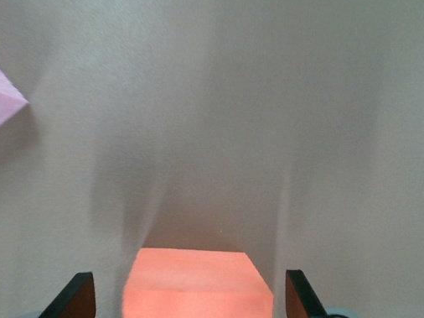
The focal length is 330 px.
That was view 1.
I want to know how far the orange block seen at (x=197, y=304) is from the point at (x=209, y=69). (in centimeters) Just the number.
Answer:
12.6
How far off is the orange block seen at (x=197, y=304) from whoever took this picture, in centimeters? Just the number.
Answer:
12.5
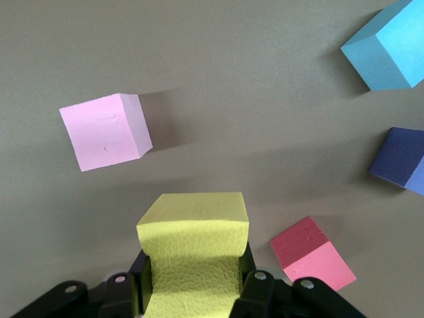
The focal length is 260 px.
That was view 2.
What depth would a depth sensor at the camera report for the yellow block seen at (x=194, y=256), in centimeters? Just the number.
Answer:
13.3
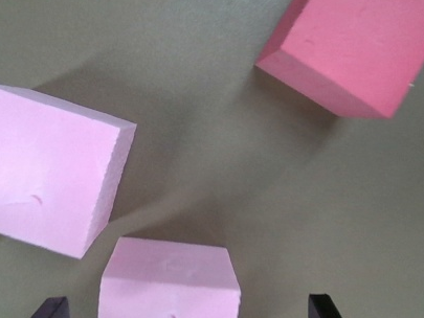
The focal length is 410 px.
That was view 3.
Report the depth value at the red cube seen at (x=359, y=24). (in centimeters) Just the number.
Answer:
17.3
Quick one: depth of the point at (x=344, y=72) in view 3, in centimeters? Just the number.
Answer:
17.5
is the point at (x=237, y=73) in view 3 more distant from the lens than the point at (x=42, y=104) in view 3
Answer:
Yes
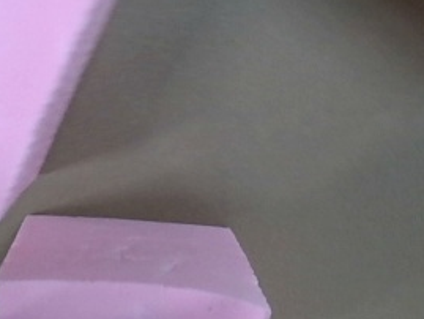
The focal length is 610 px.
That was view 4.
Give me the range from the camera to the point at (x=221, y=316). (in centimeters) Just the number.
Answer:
13.7
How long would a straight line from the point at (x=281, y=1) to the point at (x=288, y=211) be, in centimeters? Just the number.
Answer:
6.5
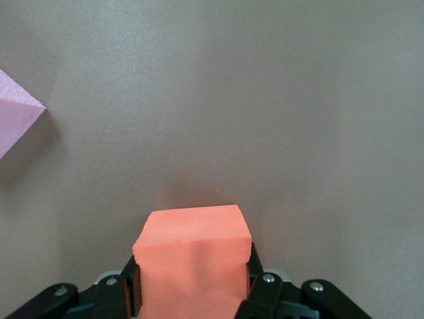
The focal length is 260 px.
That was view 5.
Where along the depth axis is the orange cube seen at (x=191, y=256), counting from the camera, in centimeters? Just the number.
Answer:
12.3
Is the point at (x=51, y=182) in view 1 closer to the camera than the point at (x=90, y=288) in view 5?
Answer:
No
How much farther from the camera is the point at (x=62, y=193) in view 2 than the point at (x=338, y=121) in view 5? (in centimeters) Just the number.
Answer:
12.4
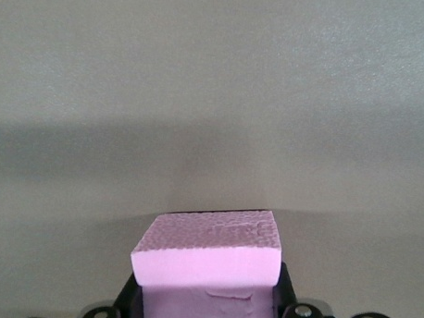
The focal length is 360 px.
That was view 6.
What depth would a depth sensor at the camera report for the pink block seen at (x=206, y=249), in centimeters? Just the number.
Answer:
13.4
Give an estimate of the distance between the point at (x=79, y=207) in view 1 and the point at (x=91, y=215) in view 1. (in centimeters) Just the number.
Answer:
0.7
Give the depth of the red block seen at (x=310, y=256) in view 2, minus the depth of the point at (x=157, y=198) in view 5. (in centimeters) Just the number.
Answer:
8.7
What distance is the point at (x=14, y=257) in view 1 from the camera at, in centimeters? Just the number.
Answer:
17.7
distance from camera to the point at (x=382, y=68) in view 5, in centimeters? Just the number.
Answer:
18.7
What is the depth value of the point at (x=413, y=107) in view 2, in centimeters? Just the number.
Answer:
29.0
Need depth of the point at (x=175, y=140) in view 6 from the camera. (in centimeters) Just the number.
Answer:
19.2
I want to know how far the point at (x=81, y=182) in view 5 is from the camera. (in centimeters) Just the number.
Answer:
17.8
